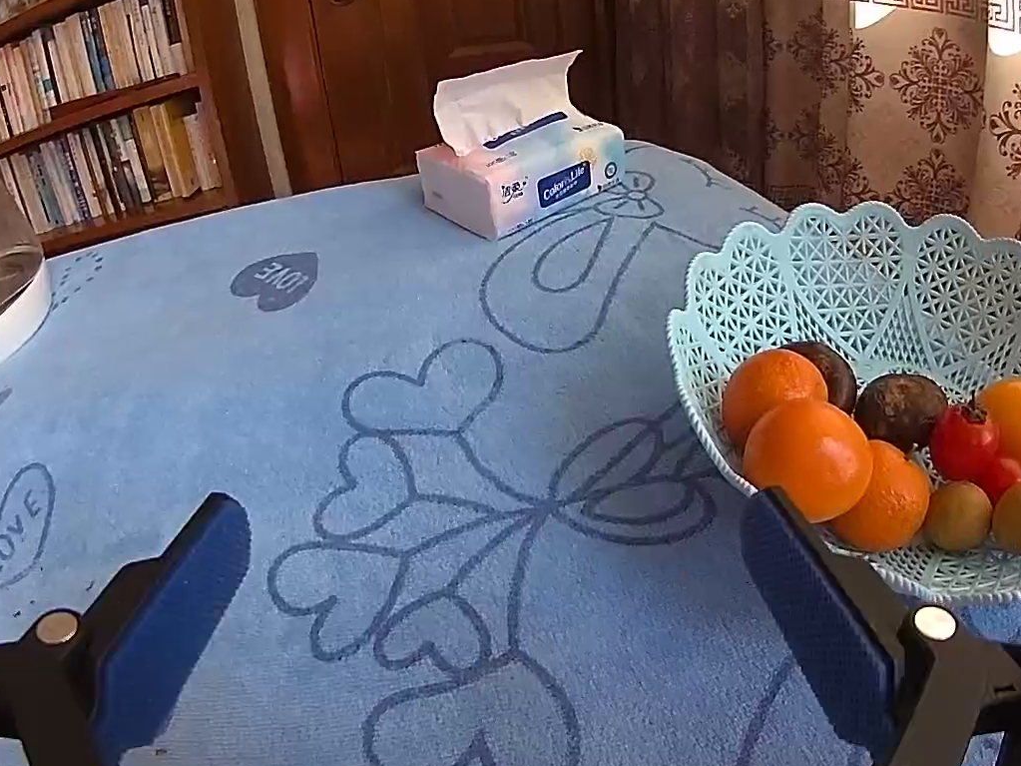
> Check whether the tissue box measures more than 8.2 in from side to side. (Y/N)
N.
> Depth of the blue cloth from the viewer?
14.3 in.
